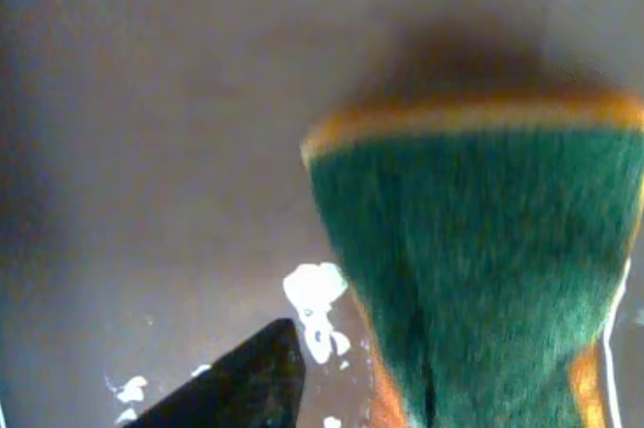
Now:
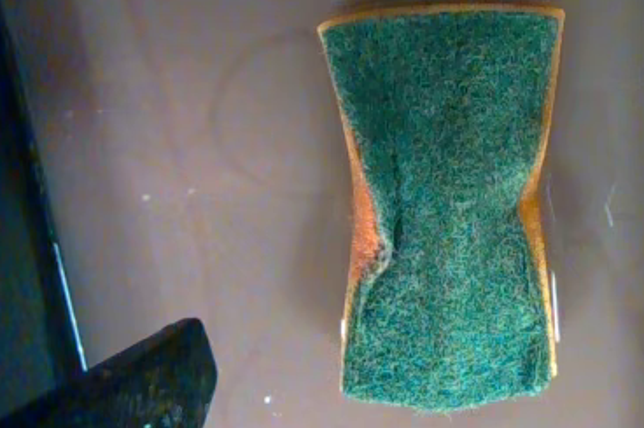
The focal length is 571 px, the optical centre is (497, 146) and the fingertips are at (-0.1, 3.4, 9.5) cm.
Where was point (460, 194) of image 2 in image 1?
[507, 388]
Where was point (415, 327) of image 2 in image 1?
out of view
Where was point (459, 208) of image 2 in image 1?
[506, 408]
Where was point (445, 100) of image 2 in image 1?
[486, 258]
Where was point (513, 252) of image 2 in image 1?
out of view
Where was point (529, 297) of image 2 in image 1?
out of view
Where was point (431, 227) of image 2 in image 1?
[469, 426]
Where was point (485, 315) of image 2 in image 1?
out of view
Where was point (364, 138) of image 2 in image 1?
[375, 301]
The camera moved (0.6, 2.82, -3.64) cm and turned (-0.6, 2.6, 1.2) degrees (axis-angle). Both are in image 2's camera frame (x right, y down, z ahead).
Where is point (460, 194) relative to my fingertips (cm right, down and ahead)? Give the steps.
In image 1: (507, 388)
Lens distortion: small
Corrected for the turn = (507, 388) rotated by (0.6, -2.6, -1.2) degrees = (486, 381)
Disparity in y = 381 - 194 = 187 px
Pixels from centre = 381 - 146 = 235 px
Depth = (focal length * move down - pixels from centre * move ahead) / disparity = (571 * 2.82 - 235 * (-3.64)) / 187 = (1610.22 - (-855.4)) / 187 = 2465.62 / 187 = 13.2 cm
Right of the camera = (x - centre x) * depth / focal length = (460 - 497) * 13.2 / 571 = -0.9 cm
Down from the camera = (y - centre y) * depth / focal length = (194 - 146) * 13.2 / 571 = 1.1 cm
From the fingertips = (right, down, depth) - fingertips = (-0.9, 1.1, 13.2) - (-0.1, 3.4, 9.5) = (-0.8, -2.3, 3.7) cm
Would the fingertips close on that exact spot? no
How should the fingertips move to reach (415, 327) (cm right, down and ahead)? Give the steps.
In image 1: out of view, so can't triangulate
Depth by eye ≈ 13.1 cm
Right of the camera = (x - centre x) * depth / focal length = (415 - 497) * 13.1 / 571 = -1.9 cm
Down from the camera = (y - centre y) * depth / focal length = (327 - 146) * 13.1 / 571 = 4.2 cm
From the fingertips = (right, down, depth) - fingertips = (-1.9, 4.2, 13.1) - (-0.1, 3.4, 9.5) = (-1.8, 0.8, 3.6) cm
Would the fingertips close on that exact spot? no
